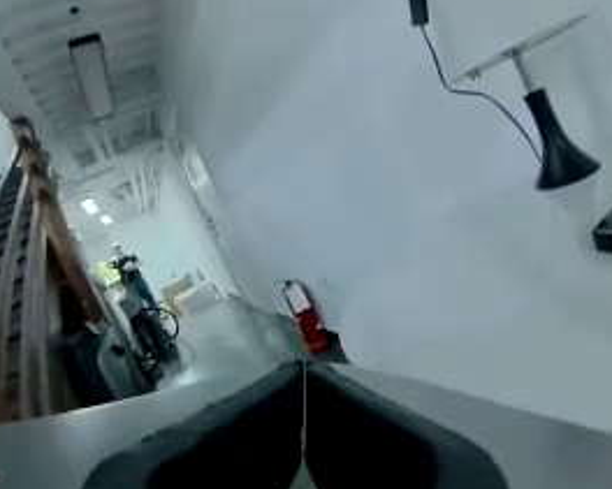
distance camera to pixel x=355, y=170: 1163 mm
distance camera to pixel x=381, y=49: 815 mm
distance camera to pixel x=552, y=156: 428 mm
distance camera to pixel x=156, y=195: 4075 mm
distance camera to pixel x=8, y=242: 1335 mm
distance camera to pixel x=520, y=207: 442 mm
